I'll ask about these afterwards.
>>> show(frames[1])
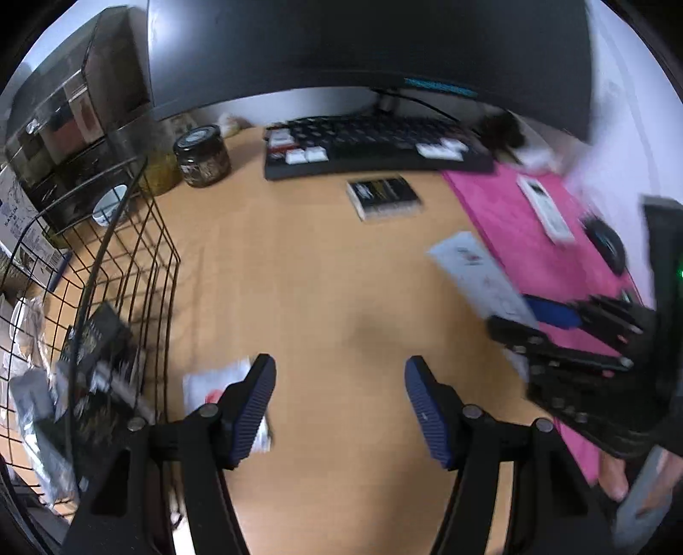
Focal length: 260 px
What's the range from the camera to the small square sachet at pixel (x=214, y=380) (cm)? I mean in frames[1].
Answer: It's roughly 17.5 centimeters from the lens.
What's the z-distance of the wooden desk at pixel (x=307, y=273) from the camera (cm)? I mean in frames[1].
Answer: I'd estimate 22.4 centimeters.
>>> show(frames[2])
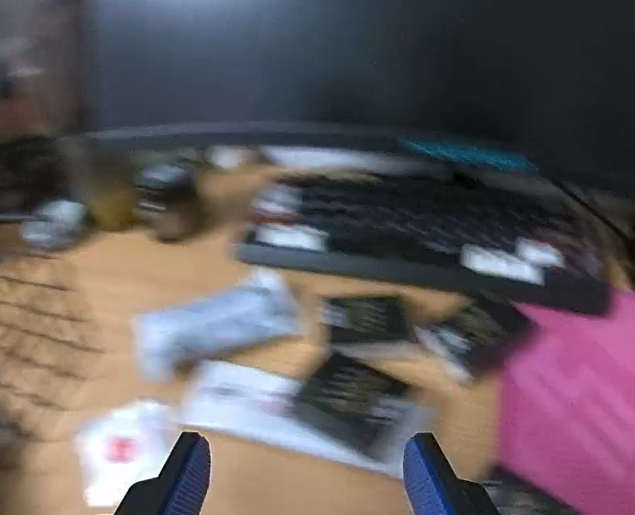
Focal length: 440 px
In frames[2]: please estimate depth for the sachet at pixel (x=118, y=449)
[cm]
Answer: Close to 23.7 centimeters.
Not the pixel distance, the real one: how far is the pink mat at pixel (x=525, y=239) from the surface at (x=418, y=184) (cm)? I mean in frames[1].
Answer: I get 14.7 centimeters.
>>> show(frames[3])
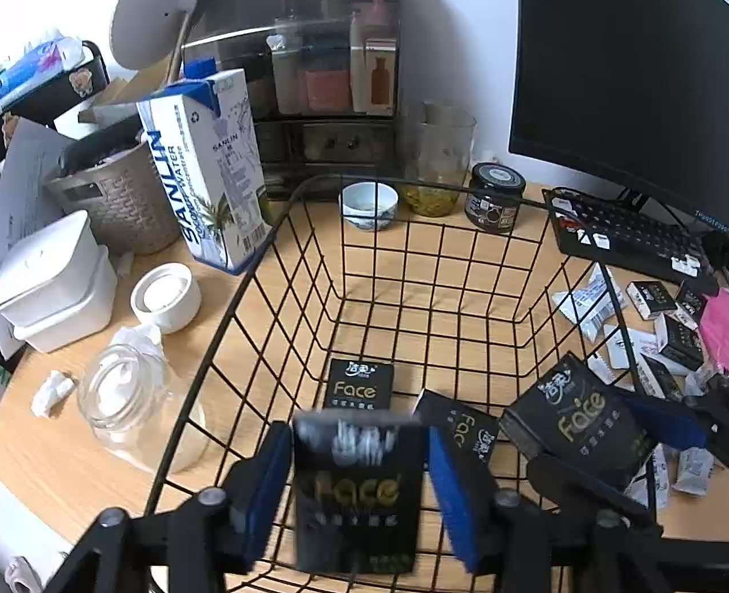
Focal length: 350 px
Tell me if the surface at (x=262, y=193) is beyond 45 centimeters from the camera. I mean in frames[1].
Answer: no
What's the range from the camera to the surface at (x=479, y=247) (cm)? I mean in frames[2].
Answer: Maybe 32.5 centimeters.
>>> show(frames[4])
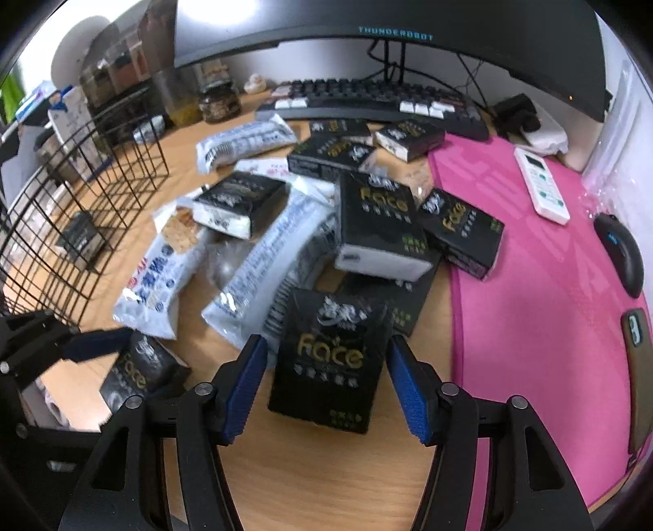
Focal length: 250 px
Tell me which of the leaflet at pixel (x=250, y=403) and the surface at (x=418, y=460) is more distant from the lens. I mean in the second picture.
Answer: The leaflet at pixel (x=250, y=403) is further away.
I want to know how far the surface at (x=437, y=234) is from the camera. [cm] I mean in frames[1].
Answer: Close to 24.8 centimeters.
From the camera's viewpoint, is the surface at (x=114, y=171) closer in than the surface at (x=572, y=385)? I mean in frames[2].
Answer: no
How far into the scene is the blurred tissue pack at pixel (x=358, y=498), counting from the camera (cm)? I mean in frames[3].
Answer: The blurred tissue pack at pixel (x=358, y=498) sits about 9.8 centimeters away.
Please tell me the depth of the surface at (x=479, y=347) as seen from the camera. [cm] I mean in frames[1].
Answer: About 19.1 centimeters.
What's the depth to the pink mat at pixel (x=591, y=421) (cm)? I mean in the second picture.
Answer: The camera is 22.6 centimeters from the pink mat at pixel (x=591, y=421).
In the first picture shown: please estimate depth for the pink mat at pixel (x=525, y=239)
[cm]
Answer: Depth: 24.8 centimeters.
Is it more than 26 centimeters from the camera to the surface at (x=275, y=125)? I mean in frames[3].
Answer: yes
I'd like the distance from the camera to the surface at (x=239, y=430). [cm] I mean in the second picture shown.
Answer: 24.1 centimeters.
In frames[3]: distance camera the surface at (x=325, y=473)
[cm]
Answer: Somewhere near 10.0 centimeters.
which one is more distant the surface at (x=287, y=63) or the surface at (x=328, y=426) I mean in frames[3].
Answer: the surface at (x=287, y=63)
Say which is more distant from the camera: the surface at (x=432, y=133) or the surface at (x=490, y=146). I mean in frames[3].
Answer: That would be the surface at (x=490, y=146).
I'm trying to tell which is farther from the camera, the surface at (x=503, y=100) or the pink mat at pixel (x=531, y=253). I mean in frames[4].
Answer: The farther one is the surface at (x=503, y=100).
